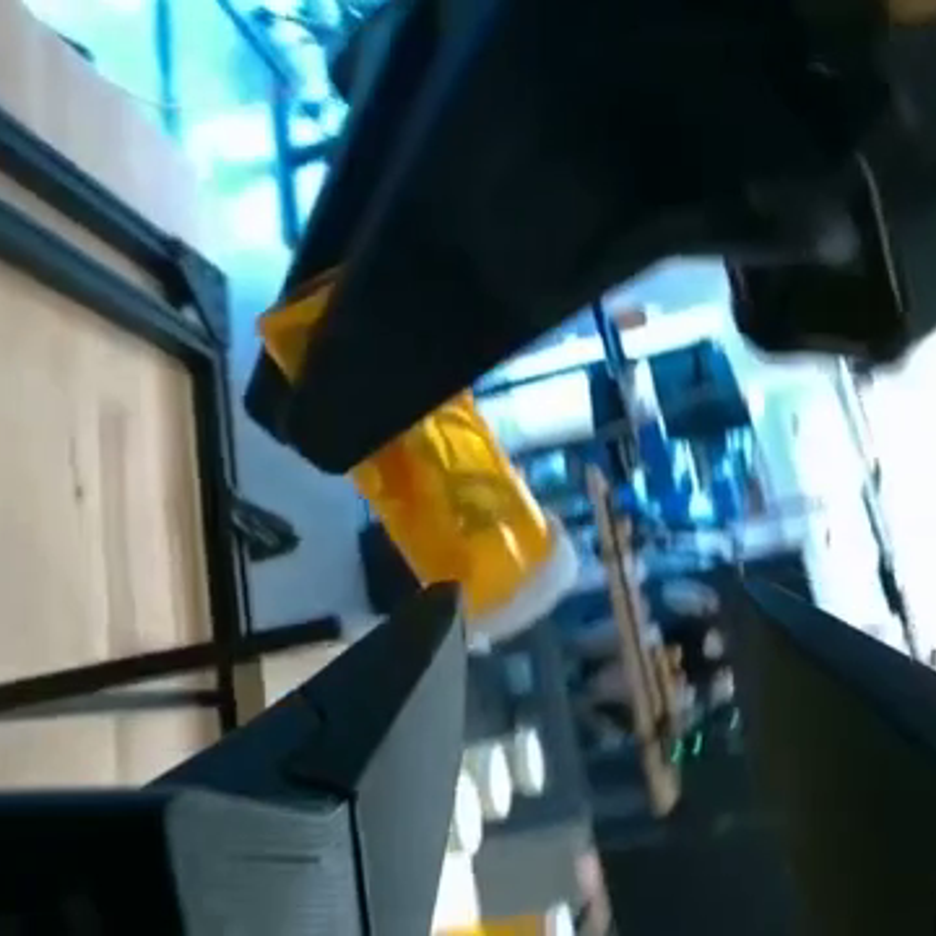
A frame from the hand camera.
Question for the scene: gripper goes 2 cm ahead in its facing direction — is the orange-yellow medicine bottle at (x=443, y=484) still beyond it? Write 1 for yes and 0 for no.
1
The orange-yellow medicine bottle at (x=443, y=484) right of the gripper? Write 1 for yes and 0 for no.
0
